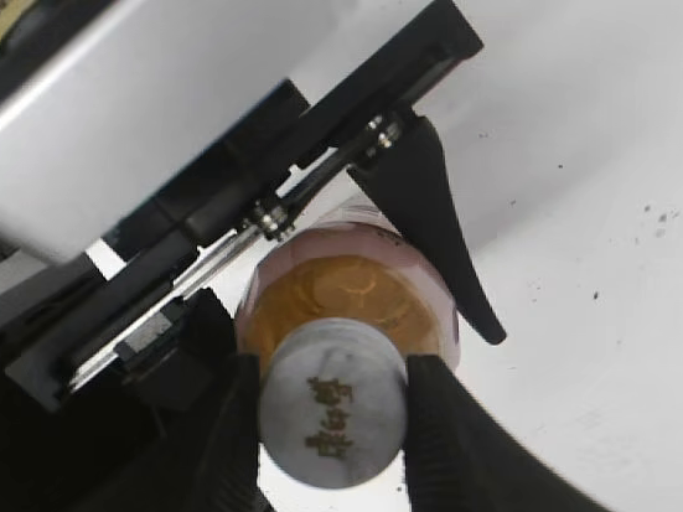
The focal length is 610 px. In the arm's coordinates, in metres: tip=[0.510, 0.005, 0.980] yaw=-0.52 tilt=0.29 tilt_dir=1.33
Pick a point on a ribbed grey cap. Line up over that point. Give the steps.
Ribbed grey cap: at (332, 420)
Where the gripper would land: (335, 401)
Error right in the picture: about 0.000 m
Error up in the picture: about -0.001 m
Picture right, in the arm's axes = (cos(yaw), sin(yaw)) = (cos(-0.52), sin(-0.52)) = (0.868, -0.497)
Picture up, in the arm's axes = (-sin(yaw), cos(yaw)) = (0.497, 0.868)
Move = error right * picture right + error up * picture up = 0.000 * (0.868, -0.497) + (-0.001) * (0.497, 0.868) = (0.000, -0.001) m
New position = tip + move = (0.510, 0.005) + (0.000, -0.001) = (0.510, 0.004) m
Distance to move = sqrt(0.000^2 + (-0.001)^2) = 0.001 m
Already lined up (within 0.02 m)? 0.001 < 0.02, so yes
